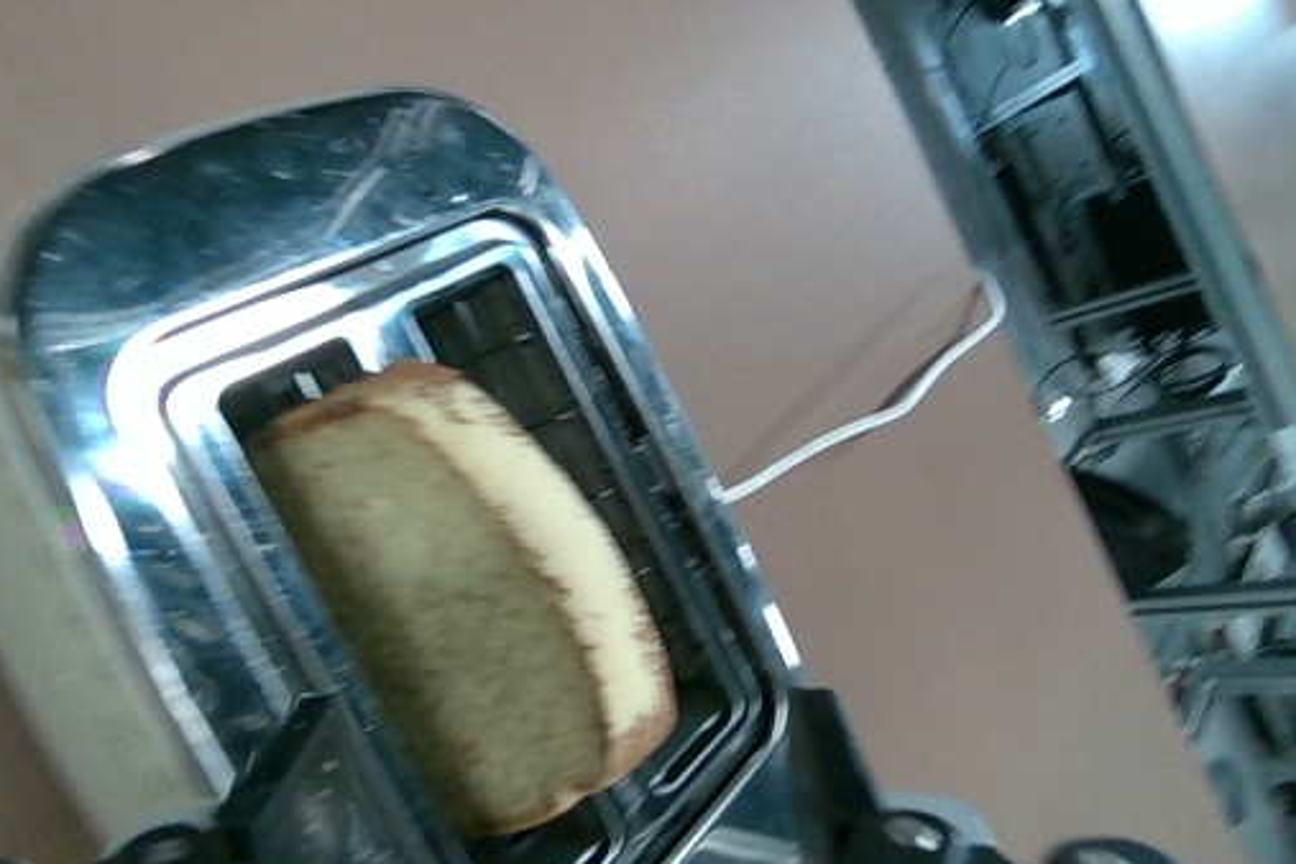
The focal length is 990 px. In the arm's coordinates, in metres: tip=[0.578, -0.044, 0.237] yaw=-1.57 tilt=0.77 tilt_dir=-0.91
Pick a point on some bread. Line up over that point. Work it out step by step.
Bread: pixel (469, 617)
Where the gripper would land: (412, 723)
Gap right in the image ≈ 0.001 m
Gap up in the image ≈ 0.021 m
Image right, in the arm's axes = (cos(yaw), sin(yaw)) = (cos(-1.57), sin(-1.57)) = (0.001, -1.000)
Image up, in the arm's axes = (-sin(yaw), cos(yaw)) = (1.000, 0.001)
Move = gap right · image right + gap up · image up = 0.001 · (0.001, -1.000) + 0.021 · (1.000, 0.001) = (0.021, -0.001) m
Target = tip + move = (0.578, -0.044) + (0.021, -0.001) = (0.599, -0.045) m
Length of the move = √(0.021² + (-0.001)²) = 0.021 m
Lined up before the move (within 0.02 m)? 0.021 ≥ 0.02, so no
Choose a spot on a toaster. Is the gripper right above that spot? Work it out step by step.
Toaster: pixel (195, 262)
Where the gripper would land: (412, 723)
Gap right in the image ≈ -0.054 m
Gap up in the image ≈ 0.093 m
Image right, in the arm's axes = (cos(yaw), sin(yaw)) = (cos(-1.57), sin(-1.57)) = (0.001, -1.000)
Image up, in the arm's axes = (-sin(yaw), cos(yaw)) = (1.000, 0.001)
Move = gap right · image right + gap up · image up = -0.054 · (0.001, -1.000) + 0.093 · (1.000, 0.001) = (0.093, 0.054) m
Target = tip + move = (0.578, -0.044) + (0.093, 0.054) = (0.671, 0.010) m
Length of the move = √(0.093² + 0.054²) = 0.108 m
Lined up (within 0.02 m)? 0.108 ≥ 0.02, so no
